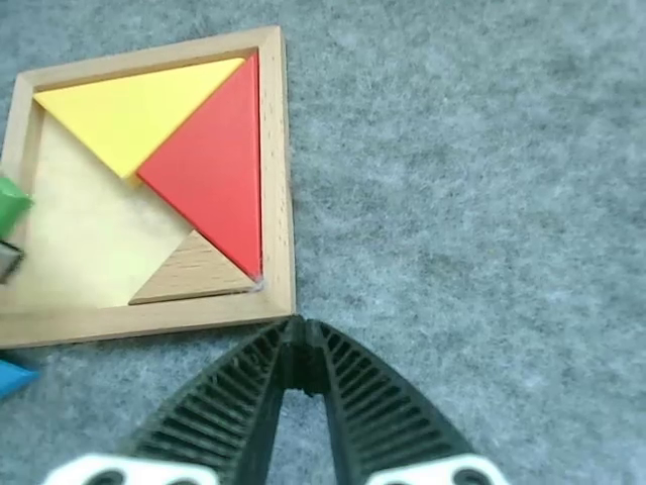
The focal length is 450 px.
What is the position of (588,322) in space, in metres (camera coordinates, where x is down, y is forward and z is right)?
(0.024, 0.135, 0.075)

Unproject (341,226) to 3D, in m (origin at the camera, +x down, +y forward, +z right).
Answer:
(-0.006, 0.157, 0.002)

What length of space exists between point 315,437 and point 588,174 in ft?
0.393

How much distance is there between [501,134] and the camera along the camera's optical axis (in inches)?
6.21

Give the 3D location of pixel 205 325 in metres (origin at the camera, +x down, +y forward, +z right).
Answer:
(0.027, 0.149, -0.042)

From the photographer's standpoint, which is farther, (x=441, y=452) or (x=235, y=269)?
(x=235, y=269)

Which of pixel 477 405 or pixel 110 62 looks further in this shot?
pixel 110 62

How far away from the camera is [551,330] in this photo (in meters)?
0.136

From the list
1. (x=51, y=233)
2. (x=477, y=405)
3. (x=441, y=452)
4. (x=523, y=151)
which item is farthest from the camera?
(x=51, y=233)

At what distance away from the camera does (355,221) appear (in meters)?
0.157

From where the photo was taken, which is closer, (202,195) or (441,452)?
(441,452)

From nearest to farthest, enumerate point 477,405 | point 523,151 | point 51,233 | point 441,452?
point 441,452 < point 477,405 < point 523,151 < point 51,233

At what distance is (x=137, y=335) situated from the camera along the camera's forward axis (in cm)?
15.6

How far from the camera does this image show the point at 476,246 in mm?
147

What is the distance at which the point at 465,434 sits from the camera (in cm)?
13.1

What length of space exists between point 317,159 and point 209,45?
0.067 metres

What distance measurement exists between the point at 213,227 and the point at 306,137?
0.049m

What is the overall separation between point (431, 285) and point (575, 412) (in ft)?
0.174

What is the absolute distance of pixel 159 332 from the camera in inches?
6.08

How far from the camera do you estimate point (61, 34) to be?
8.37 inches

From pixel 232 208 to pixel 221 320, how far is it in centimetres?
3.9

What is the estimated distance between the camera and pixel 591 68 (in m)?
0.159

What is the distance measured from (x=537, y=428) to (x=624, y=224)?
0.068m
